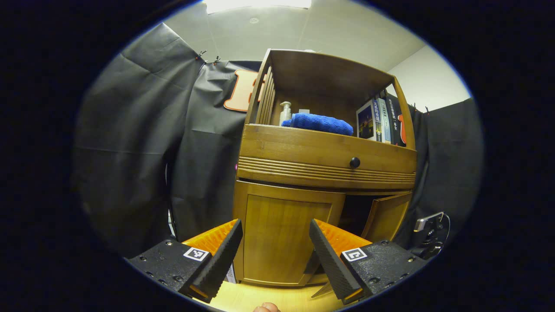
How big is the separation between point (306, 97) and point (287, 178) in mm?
623

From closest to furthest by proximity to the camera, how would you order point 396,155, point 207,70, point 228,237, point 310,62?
point 228,237, point 396,155, point 310,62, point 207,70

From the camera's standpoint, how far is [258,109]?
46.1 centimetres

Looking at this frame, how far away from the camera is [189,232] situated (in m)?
0.523

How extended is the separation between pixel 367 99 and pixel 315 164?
64.4 centimetres

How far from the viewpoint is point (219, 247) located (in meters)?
0.080

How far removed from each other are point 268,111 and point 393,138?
55.9 cm

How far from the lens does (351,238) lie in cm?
9.0

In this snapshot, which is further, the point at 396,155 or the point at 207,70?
the point at 207,70

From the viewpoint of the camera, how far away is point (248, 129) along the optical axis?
31.9 cm

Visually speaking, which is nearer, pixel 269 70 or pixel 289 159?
pixel 289 159

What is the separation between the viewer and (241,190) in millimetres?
299

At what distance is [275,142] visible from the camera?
1.016 feet

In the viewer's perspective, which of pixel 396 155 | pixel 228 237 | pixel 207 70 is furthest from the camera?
pixel 207 70

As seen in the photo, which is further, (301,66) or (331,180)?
(301,66)

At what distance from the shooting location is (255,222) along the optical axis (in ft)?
0.974

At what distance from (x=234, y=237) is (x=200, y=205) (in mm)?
594

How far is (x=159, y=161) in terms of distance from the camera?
1.327ft

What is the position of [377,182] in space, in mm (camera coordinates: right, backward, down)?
(247, -275, 67)

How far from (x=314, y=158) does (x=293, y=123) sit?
11.9 cm

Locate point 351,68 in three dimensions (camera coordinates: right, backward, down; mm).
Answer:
(312, -405, -429)

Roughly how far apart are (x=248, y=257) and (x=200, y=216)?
1.350ft

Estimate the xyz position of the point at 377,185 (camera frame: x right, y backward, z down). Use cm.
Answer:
(24.8, -27.4, 7.6)
